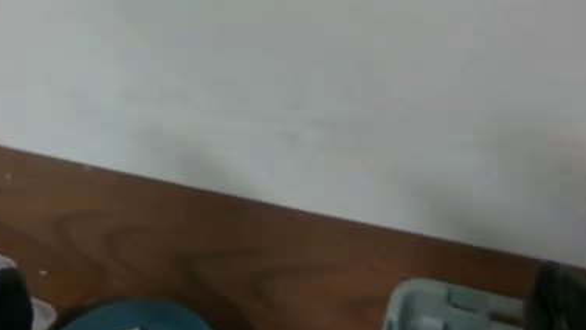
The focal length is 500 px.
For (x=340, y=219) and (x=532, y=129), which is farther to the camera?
(x=340, y=219)

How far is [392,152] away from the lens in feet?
1.63

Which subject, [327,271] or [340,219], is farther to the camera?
[340,219]

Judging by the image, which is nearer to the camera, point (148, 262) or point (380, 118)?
point (380, 118)

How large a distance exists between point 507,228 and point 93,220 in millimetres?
491

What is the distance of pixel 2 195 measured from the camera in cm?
70.9

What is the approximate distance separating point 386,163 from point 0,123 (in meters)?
0.59

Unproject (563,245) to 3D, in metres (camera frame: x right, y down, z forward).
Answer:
(0.260, 0.077, 0.501)

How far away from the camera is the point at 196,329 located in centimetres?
47.1

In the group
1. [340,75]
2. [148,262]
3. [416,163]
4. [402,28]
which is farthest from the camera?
[148,262]

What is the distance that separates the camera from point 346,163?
0.53m

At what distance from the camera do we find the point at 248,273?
562 mm

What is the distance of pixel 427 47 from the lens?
405mm

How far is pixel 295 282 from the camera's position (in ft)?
1.79

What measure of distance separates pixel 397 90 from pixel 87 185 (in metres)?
0.47

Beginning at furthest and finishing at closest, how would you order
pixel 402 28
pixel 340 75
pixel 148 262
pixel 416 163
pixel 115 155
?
pixel 115 155
pixel 148 262
pixel 416 163
pixel 340 75
pixel 402 28

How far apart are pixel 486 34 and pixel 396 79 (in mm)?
84

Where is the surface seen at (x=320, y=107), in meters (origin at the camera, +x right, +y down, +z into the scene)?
(0.026, -0.056, 0.490)

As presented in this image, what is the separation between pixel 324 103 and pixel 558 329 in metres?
0.40

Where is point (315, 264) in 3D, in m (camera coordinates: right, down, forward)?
(0.024, 0.107, 0.559)

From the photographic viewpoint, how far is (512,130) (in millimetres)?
431

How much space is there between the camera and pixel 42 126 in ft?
2.32

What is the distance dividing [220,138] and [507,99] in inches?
12.07
